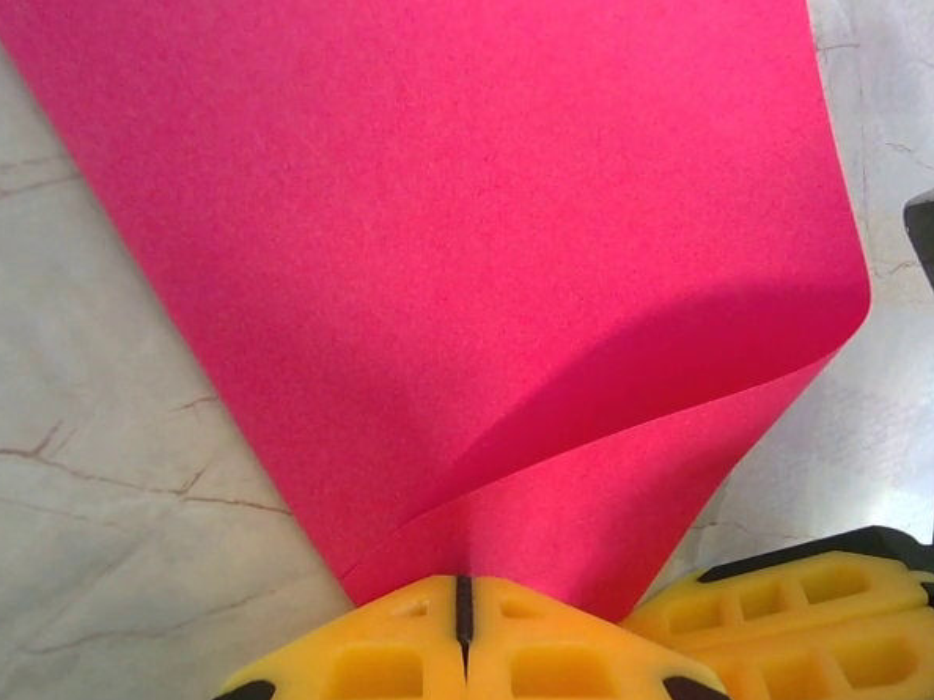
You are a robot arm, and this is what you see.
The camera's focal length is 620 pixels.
Question: What vertical offset, in the gripper frame, lies between the paper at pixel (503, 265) and the gripper's approach axis, in mm? Tell me briefly.
Answer: 50 mm up relative to the gripper axis.

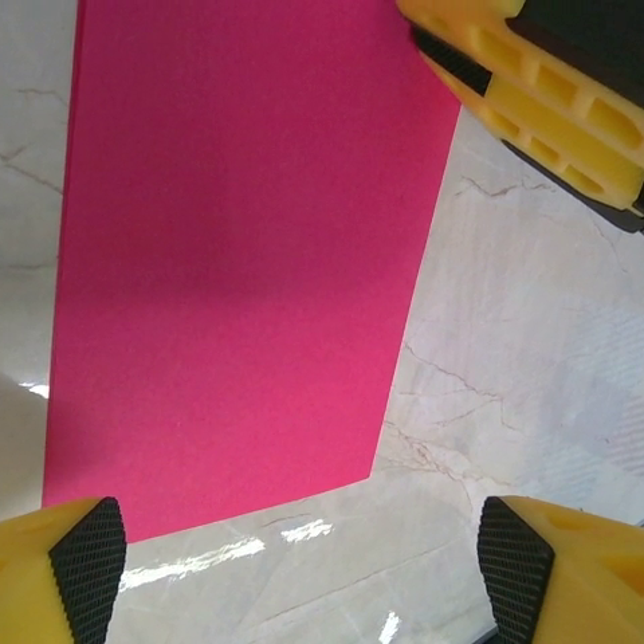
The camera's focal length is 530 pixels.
Question: What vertical offset, in the gripper frame, lies between the paper at pixel (259, 144) and the gripper's approach axis, in mm? Tell me briefly.
Answer: 59 mm up relative to the gripper axis.

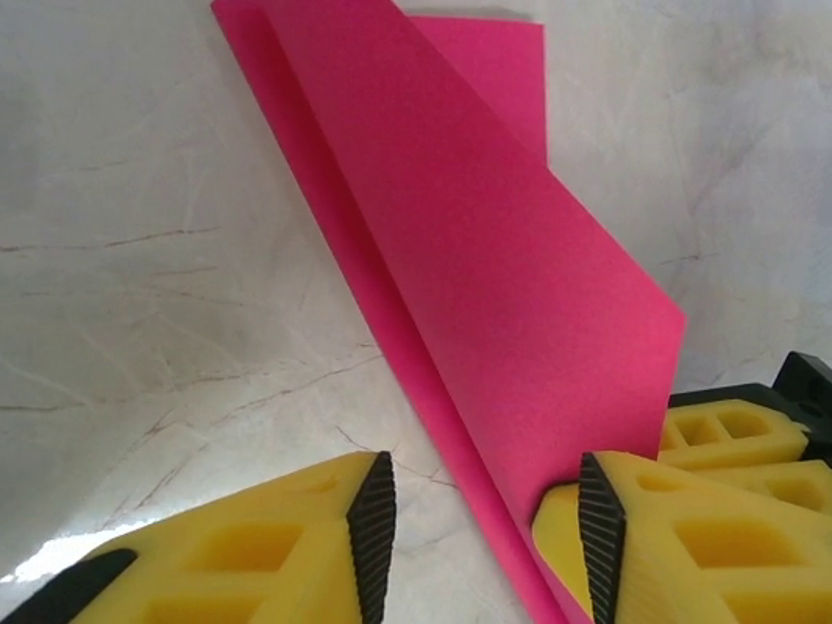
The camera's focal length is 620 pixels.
Question: What vertical offset, in the gripper frame, lies between the paper at pixel (529, 342) and the gripper's approach axis, in mm? Tell me briefly.
Answer: 5 mm up relative to the gripper axis.

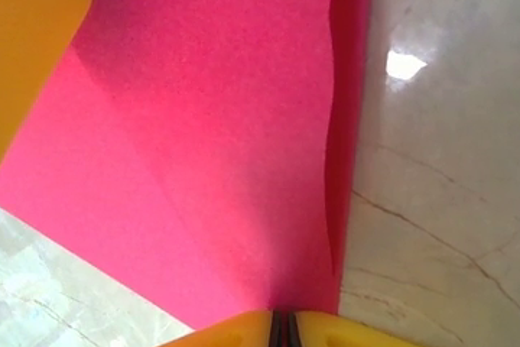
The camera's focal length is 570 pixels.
Question: What vertical offset, in the gripper frame, lies between the paper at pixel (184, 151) and the gripper's approach axis, in mm? Tell me briefly.
Answer: 31 mm up relative to the gripper axis.

